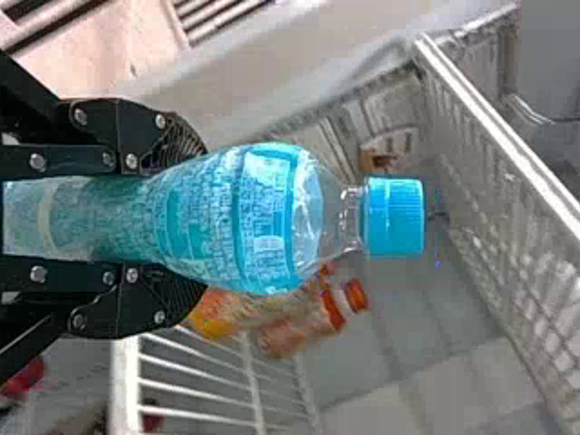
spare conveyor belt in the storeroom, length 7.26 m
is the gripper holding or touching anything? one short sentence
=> Yes, it's gripping a plastic bottle with a blue label.
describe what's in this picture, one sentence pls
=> A black gripper holds a clear plastic bottle with a blue label and blue cap, with more bottles with orange caps lying below and white basket or rack sides around them.
How far is the spot at pixel column 287, row 153 from me, looking through this camera? Answer in inches.
=> 5.5
How far does the spot at pixel column 414, row 200 lie from the point of view of this shot? Answer in inches.
=> 5.5
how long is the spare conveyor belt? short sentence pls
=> The spare conveyor belt is 7.26 m long.
which of the spot at pixel column 189, row 35 and the spot at pixel column 490, row 33 does the camera see from farther away
=> spot at pixel column 189, row 35
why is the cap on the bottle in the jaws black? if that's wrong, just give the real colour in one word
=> Blue
How far back from the lens is the bottle at column 269, row 218? Answer in inches.
=> 5.1
